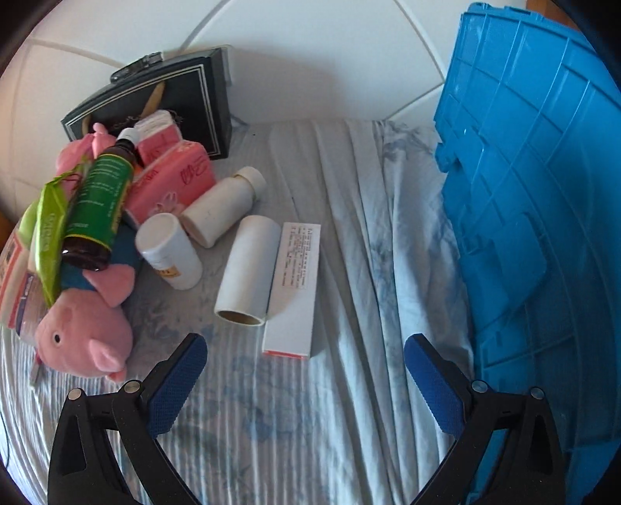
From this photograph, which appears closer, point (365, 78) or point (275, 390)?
point (275, 390)

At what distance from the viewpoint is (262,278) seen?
21.5 cm

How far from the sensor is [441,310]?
0.224 m

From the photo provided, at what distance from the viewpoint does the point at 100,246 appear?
0.474ft

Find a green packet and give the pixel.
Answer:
[49,229]

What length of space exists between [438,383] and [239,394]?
0.173 m

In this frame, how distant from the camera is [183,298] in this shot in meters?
0.230

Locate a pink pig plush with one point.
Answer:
(82, 338)

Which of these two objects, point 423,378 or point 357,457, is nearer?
point 423,378

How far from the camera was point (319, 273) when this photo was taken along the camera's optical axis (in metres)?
0.246

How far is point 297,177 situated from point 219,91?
0.622ft

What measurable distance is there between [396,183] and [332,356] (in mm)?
254

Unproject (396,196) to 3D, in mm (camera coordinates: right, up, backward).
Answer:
(124, 93, -301)

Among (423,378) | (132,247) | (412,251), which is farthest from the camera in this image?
(412,251)

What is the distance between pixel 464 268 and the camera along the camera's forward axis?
0.240 meters

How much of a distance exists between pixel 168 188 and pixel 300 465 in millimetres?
302

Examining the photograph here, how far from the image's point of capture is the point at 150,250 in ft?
0.571

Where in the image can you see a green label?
(101, 202)

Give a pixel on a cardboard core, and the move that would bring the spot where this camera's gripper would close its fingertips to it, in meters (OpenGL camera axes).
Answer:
(248, 268), offset (-0.052, 0.033, -0.082)

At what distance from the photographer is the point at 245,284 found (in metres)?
0.202

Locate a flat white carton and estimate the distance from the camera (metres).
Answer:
(293,288), 0.221 metres

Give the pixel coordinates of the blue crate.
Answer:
(543, 233)

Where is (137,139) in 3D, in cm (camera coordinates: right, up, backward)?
(-19.3, 14.4, -19.7)
